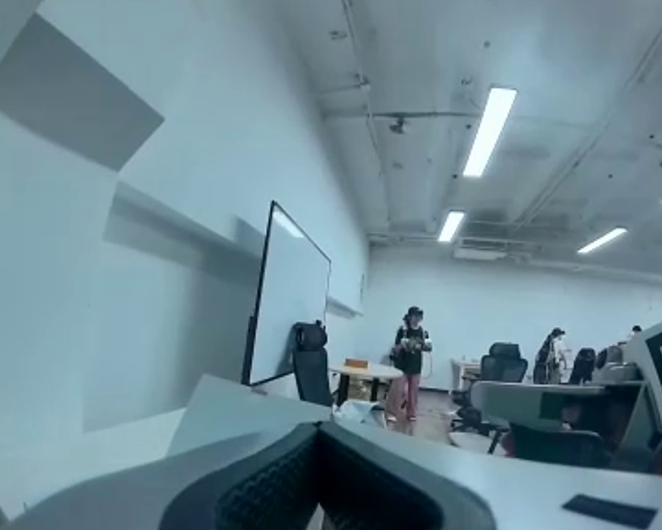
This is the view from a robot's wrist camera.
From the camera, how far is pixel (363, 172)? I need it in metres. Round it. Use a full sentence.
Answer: The distance between the lens and pixel (363, 172) is 3.61 metres.
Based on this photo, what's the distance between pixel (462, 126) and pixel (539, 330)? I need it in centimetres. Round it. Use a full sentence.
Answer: The distance of pixel (462, 126) from pixel (539, 330) is about 426 centimetres.
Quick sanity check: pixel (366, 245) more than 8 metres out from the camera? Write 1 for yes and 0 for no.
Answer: 0
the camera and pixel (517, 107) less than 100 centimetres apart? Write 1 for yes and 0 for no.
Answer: 0
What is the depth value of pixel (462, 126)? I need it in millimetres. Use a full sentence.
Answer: The distance from the camera to pixel (462, 126) is 2762 millimetres.
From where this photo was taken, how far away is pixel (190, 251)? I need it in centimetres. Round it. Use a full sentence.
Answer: The z-distance from the camera to pixel (190, 251) is 118 centimetres.
